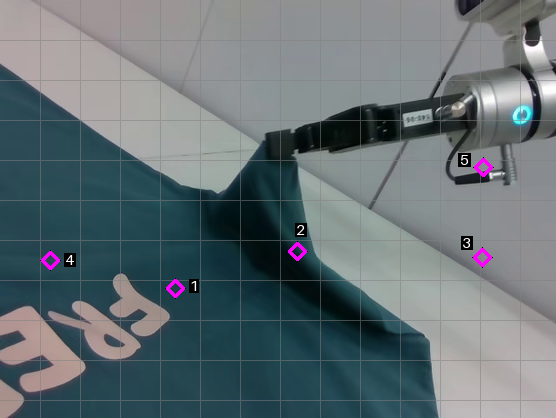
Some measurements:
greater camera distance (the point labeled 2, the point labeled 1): the point labeled 2
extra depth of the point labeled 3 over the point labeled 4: 15.7 inches
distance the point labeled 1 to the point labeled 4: 3.3 inches
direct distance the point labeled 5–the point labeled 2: 15.1 inches
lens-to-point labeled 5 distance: 28.0 inches
